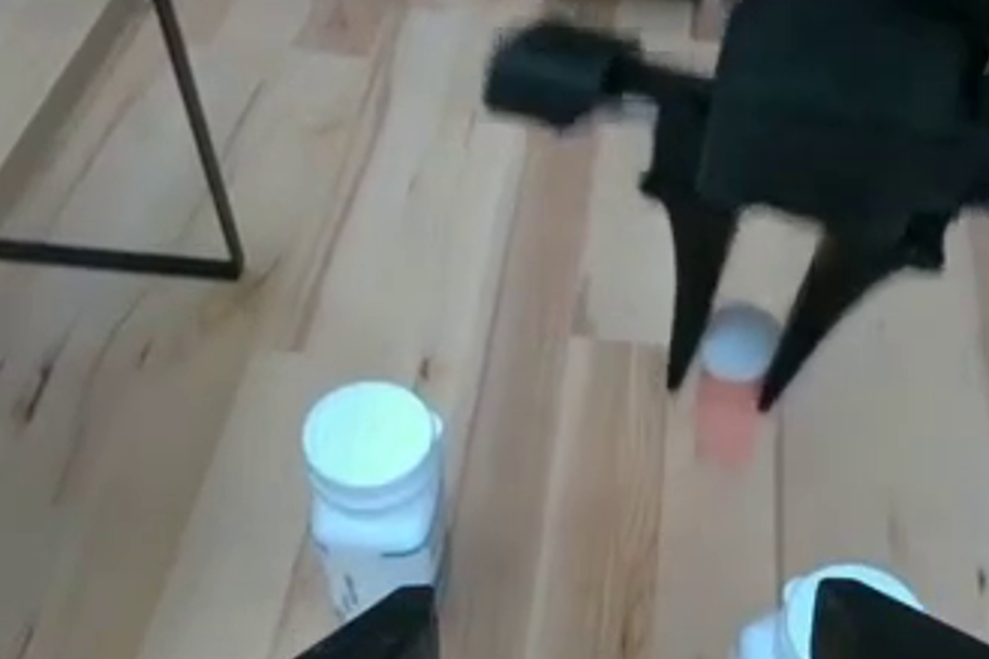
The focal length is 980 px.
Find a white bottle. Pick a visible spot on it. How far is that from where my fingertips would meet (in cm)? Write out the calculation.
Where the fingertips would meet: at (625, 630), depth: about 11.0 cm
White bottle: at (377, 452), depth: about 28.2 cm
Ahead = object depth - fingertip depth = 28.2 - 11.0 = 17.2 cm
Right of the fingertips: about -5.6 cm
Down from the fingertips: about -2.1 cm
Total distance = sqrt(ahead^2 + right^2 + down^2) = sqrt(17.2^2 + (-5.6)^2 + (-2.1)^2) = 18.2 cm
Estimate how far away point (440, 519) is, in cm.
32.3
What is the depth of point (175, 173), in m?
0.475
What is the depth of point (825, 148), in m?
0.211
